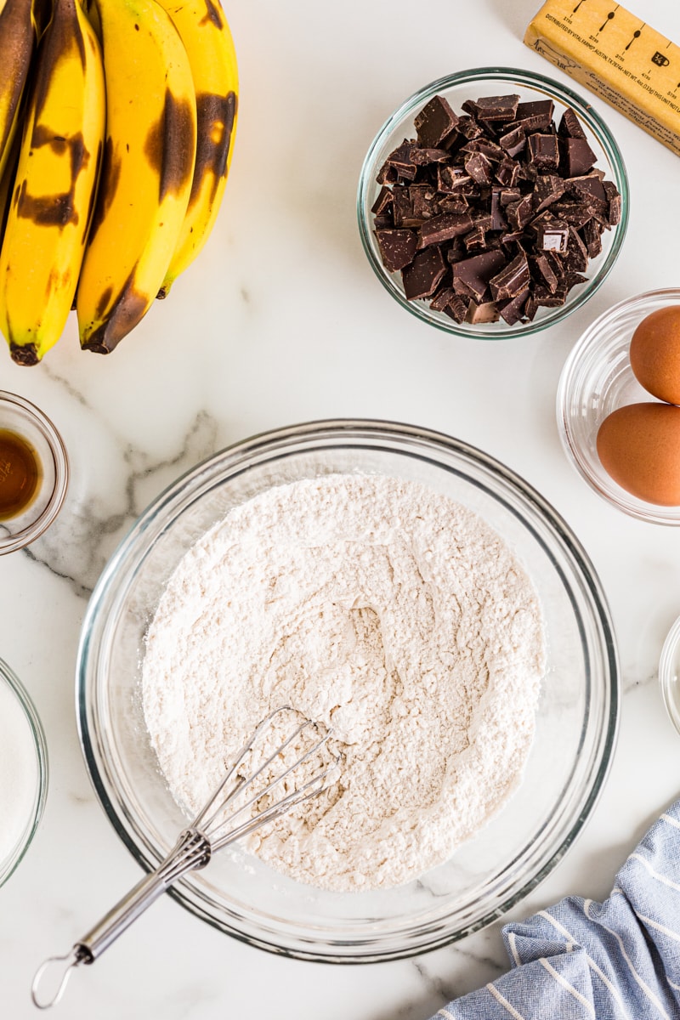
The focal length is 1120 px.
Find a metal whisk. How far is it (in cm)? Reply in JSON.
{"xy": [202, 842], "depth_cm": 44.7}
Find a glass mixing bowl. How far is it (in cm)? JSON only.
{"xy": [480, 857], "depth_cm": 50.9}
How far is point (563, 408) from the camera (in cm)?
51.8
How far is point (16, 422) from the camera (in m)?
0.522
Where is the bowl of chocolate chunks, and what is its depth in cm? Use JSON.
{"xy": [494, 202], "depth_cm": 47.9}
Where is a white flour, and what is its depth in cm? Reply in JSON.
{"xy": [354, 667], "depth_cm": 50.7}
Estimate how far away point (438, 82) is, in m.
0.500
